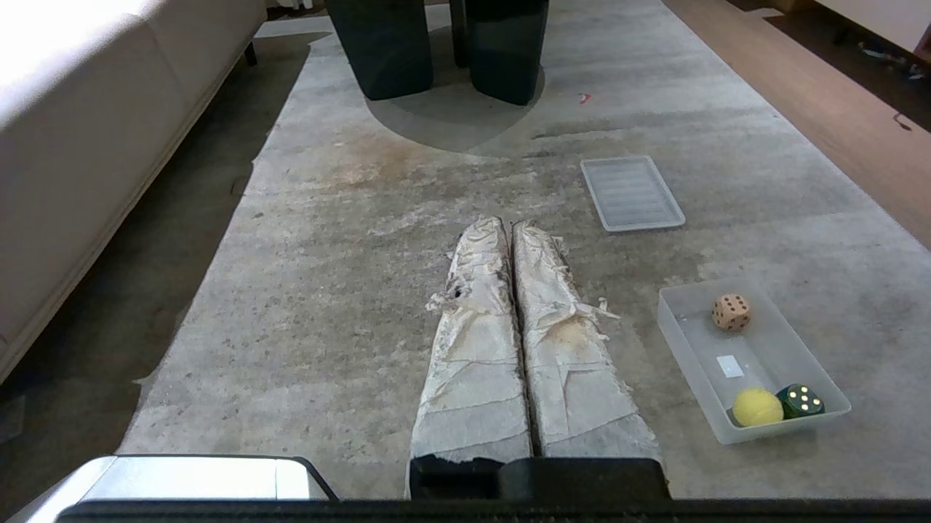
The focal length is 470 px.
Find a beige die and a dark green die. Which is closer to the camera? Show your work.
Beige die: pixel (731, 311), depth ≈ 81.7 cm
Dark green die: pixel (800, 400), depth ≈ 69.2 cm
Compare the depths: 69.2 < 81.7
Closer: dark green die
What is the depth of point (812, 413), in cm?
68.1
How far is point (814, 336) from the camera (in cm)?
82.5
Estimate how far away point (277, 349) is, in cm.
90.0
